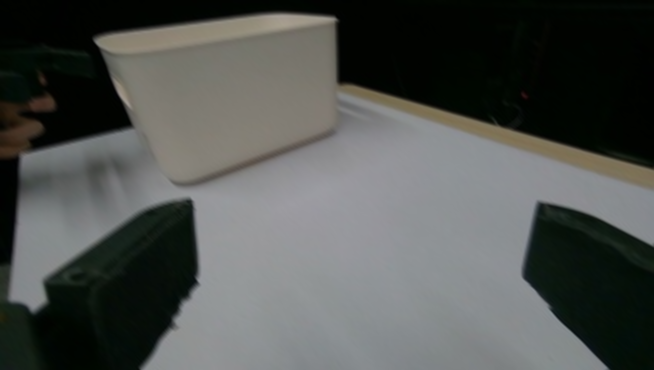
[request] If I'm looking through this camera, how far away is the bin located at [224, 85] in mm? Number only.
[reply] 344
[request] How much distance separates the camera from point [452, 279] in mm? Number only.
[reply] 235
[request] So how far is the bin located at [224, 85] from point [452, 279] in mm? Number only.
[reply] 280
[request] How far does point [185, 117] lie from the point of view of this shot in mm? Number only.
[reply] 335
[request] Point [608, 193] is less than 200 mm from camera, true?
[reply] No.
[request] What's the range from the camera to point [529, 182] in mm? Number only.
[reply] 327
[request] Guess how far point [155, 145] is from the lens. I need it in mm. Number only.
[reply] 344
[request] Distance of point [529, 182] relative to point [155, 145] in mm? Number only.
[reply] 379
